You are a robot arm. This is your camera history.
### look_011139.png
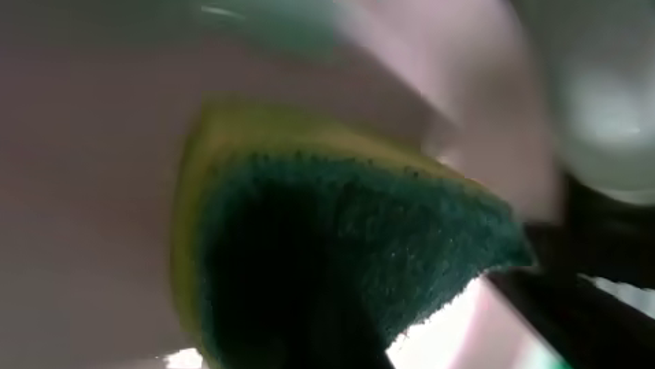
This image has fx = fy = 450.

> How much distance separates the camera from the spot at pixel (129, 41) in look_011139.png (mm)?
84 mm
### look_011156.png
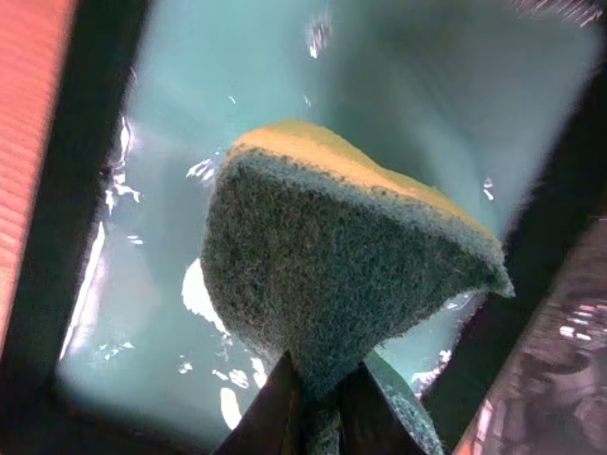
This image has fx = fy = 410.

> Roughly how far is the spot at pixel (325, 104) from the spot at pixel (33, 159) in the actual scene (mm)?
137 mm
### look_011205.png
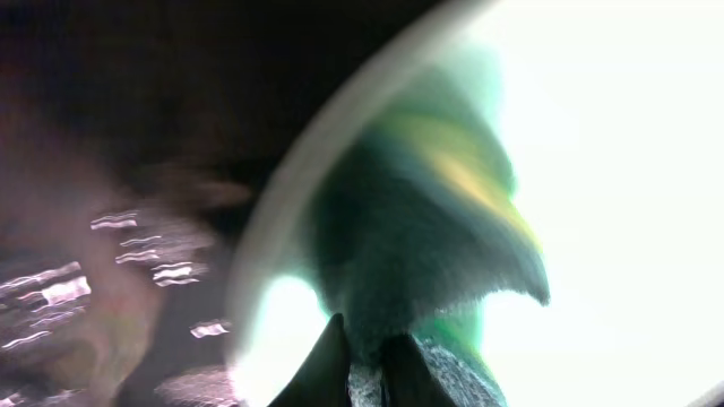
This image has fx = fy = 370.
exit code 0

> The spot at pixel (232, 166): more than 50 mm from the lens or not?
yep
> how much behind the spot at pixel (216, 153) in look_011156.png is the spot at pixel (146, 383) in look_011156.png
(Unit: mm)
32 mm
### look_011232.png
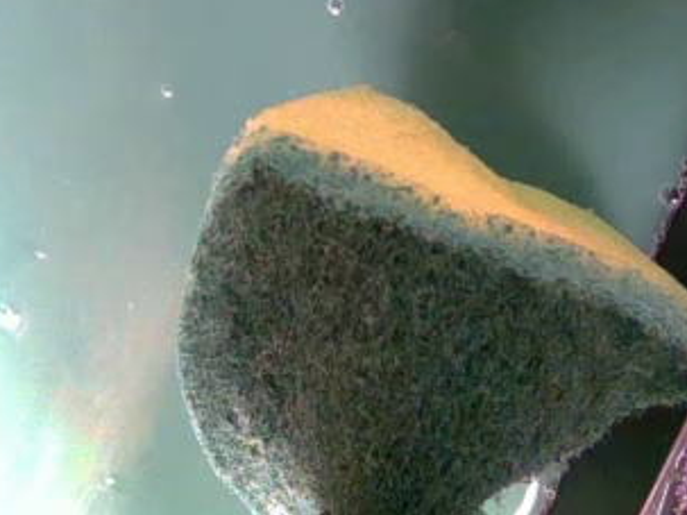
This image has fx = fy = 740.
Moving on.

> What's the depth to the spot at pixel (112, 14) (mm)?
163 mm
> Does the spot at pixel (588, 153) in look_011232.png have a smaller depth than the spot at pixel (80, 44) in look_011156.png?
yep
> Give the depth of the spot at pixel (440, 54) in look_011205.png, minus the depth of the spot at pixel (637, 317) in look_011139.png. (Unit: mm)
-24 mm
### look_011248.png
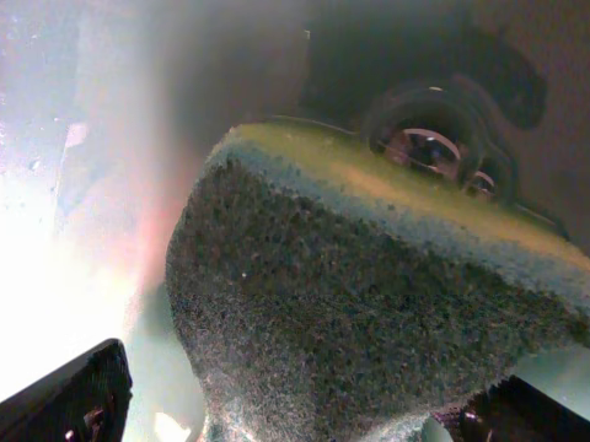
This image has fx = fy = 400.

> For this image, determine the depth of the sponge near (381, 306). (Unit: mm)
61 mm
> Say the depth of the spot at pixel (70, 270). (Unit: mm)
104 mm
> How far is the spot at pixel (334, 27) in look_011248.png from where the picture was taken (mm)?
72 mm
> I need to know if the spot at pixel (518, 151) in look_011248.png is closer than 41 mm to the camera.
nope
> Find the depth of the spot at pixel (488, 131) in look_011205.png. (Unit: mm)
92 mm
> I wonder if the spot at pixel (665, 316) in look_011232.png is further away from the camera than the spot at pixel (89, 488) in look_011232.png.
nope
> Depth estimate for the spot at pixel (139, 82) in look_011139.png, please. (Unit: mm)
88 mm
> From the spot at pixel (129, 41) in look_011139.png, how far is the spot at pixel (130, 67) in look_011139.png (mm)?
5 mm
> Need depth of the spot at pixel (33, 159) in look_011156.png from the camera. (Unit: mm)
194 mm
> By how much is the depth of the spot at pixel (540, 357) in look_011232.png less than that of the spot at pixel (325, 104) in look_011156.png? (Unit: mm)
91 mm
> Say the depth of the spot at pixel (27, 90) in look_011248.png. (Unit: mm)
87 mm
